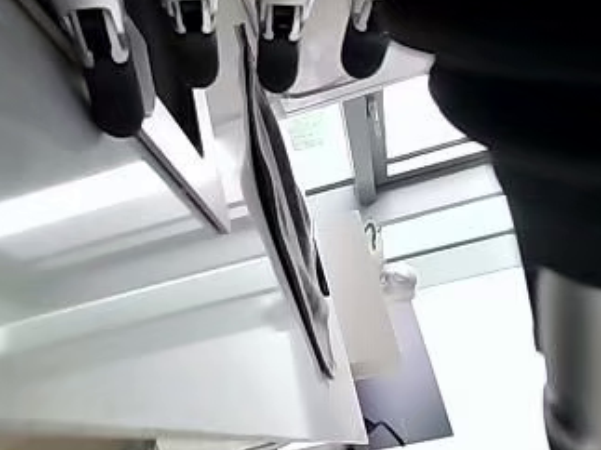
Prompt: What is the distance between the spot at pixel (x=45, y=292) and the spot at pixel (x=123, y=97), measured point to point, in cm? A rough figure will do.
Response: 5 cm

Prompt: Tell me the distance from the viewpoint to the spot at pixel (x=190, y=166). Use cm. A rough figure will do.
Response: 21 cm

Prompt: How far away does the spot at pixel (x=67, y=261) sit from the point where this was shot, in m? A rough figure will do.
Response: 0.12 m

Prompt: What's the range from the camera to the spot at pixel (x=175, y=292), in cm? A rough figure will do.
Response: 19 cm

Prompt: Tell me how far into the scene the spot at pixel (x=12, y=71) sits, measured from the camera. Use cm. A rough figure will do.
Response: 12 cm

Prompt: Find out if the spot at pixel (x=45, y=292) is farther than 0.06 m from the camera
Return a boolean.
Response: true

